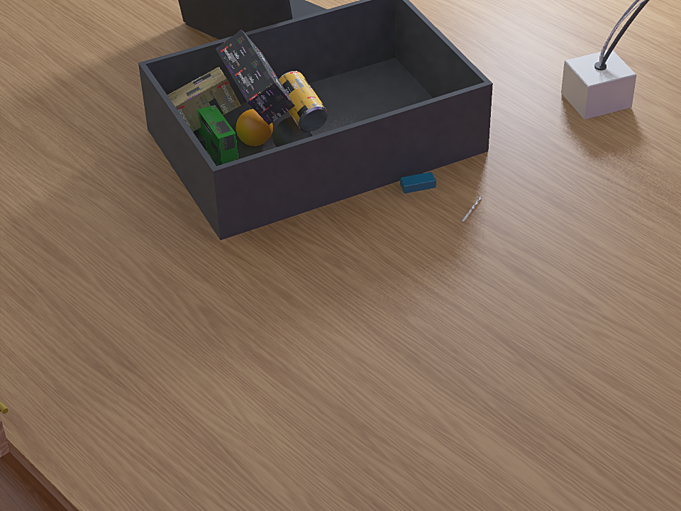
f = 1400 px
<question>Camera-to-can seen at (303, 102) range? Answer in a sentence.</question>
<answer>The can seen at (303, 102) sits about 279 centimeters away.</answer>
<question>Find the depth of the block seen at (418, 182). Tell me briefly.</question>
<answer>About 278 centimeters from the camera.</answer>
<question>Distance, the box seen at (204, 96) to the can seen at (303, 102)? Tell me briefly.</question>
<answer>21 centimeters</answer>
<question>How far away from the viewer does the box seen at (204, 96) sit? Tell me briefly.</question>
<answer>284 centimeters, roughly.</answer>
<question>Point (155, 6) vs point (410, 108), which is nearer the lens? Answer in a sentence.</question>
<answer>That's point (410, 108).</answer>
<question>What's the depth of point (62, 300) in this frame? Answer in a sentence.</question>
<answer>It's about 258 centimeters away.</answer>
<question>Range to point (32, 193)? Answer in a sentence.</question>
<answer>It's 281 centimeters away.</answer>
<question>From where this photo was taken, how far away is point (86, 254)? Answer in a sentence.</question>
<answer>I'd say 267 centimeters.</answer>
